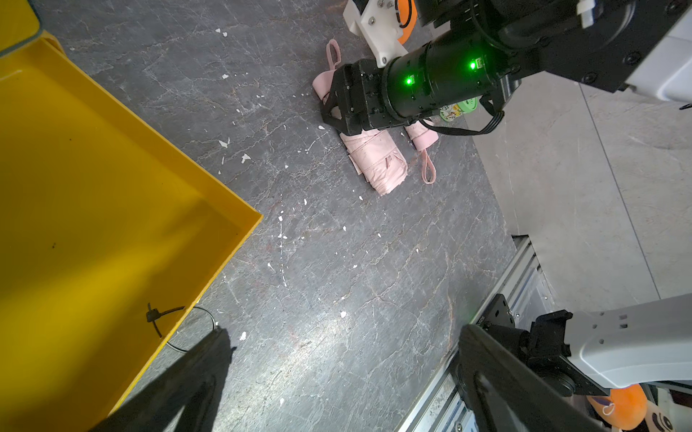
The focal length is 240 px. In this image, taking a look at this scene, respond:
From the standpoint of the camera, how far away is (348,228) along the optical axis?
1.052 ft

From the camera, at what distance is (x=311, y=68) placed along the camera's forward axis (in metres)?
0.339

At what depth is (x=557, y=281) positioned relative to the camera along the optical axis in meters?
0.603

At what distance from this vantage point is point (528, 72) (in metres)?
0.172

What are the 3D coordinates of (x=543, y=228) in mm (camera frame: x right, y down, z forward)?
(480, 51, 585)

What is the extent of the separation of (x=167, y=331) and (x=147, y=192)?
11.0 cm

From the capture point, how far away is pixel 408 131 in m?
0.421

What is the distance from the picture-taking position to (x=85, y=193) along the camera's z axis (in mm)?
187

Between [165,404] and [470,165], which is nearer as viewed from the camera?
[165,404]

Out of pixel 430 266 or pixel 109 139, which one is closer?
pixel 109 139

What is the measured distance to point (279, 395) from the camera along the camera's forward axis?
0.778 feet

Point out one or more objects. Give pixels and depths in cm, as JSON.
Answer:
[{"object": "yellow drawer", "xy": [112, 168], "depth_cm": 19.8}]

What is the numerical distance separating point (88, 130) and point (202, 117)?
86 mm

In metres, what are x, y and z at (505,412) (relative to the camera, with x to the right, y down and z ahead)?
(0.052, 0.063, 0.079)

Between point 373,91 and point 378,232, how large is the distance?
17.5 centimetres

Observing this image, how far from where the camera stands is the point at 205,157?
9.55 inches

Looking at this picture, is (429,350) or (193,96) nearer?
(193,96)

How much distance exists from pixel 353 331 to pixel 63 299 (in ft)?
0.840
